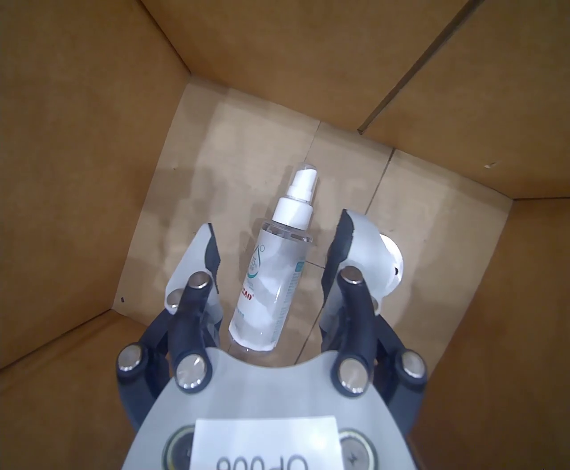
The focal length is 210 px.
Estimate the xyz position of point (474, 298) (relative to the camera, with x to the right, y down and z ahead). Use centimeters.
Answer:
(16.3, 5.7, 16.5)

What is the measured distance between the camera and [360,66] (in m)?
0.100

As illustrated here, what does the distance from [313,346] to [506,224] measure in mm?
189

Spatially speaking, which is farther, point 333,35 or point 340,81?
point 340,81

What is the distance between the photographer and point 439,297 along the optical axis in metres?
0.169

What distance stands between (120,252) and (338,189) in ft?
0.616

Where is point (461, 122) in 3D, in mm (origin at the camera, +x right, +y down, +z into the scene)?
(99, -57, 106)

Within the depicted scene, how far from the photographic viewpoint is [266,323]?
14.6 cm

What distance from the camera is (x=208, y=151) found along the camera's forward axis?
0.576 feet

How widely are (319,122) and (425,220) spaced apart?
0.116 meters

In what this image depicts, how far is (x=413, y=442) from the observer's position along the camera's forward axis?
0.156 m

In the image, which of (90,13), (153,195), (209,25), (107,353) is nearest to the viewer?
(90,13)

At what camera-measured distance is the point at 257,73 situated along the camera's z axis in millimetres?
138

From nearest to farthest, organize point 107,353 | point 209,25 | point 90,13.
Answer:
point 90,13, point 209,25, point 107,353

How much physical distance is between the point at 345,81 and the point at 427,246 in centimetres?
13.8

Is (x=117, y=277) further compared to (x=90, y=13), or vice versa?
(x=117, y=277)

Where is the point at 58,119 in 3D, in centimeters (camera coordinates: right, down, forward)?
(-10.5, -5.2, 9.5)

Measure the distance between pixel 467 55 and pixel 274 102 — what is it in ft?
0.414

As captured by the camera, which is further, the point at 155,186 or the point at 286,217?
the point at 155,186

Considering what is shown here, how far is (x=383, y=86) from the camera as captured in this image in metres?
0.106

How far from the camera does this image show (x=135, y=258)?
18.6 centimetres

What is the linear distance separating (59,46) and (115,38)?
33 mm

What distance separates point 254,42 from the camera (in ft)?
0.363
